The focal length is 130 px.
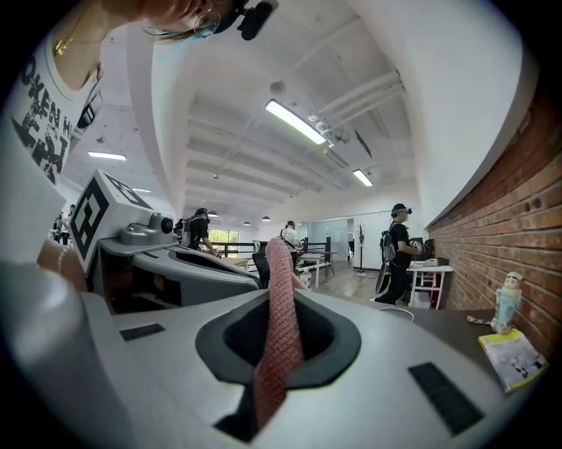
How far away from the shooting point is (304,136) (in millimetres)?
2774

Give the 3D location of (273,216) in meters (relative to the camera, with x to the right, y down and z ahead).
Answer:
(-0.425, -0.271, 5.973)

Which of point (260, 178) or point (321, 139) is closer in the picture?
point (321, 139)

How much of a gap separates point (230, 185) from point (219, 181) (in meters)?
0.466

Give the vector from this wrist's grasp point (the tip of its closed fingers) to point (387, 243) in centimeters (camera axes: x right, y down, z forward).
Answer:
(148.6, 24.8, 145.6)

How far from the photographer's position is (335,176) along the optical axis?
466.9 cm

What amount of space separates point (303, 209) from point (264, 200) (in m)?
1.819

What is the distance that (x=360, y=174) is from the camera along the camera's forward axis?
331.3 centimetres

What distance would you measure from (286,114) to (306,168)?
2488 millimetres

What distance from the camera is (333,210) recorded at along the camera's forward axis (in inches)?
222.04

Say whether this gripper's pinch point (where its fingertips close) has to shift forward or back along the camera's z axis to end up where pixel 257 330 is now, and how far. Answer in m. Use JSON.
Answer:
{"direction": "back", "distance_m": 0.038}

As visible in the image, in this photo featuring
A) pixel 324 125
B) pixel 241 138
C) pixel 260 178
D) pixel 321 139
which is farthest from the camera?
pixel 260 178

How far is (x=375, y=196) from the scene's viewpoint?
4.428m

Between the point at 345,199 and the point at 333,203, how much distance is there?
0.564 metres

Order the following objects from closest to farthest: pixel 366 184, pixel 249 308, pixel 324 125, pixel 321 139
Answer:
pixel 249 308, pixel 324 125, pixel 321 139, pixel 366 184

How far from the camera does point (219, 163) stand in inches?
150.38

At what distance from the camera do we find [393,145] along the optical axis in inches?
88.33

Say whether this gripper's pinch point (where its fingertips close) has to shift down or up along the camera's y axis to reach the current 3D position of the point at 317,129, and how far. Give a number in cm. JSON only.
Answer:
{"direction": "up", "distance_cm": 159.0}

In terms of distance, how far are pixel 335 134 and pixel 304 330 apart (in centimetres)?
276.1

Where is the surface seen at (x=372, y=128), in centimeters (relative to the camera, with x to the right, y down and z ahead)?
(179.4, -187.4, 199.6)

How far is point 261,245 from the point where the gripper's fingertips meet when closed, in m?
1.573

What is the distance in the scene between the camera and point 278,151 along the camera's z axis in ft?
10.326

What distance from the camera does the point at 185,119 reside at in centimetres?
189.7

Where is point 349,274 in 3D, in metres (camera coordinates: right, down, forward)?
(2.325, 1.838, 4.105)

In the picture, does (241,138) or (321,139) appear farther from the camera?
(241,138)

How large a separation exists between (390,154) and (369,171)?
81.5 cm

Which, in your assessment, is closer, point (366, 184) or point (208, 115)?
point (208, 115)
